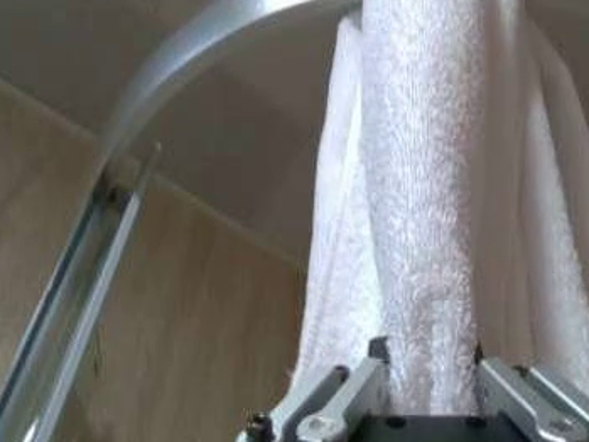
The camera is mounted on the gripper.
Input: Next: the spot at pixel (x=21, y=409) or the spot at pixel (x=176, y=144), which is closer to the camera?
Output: spot at pixel (x=21, y=409)
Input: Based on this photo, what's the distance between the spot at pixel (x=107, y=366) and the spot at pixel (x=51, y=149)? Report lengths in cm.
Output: 29.1
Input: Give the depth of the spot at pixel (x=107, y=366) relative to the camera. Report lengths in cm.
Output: 88.2
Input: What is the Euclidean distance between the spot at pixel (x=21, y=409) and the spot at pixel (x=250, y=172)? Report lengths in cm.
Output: 53.6
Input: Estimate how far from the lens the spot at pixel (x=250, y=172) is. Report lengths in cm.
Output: 98.9
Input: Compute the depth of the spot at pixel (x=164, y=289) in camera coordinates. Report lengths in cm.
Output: 96.6
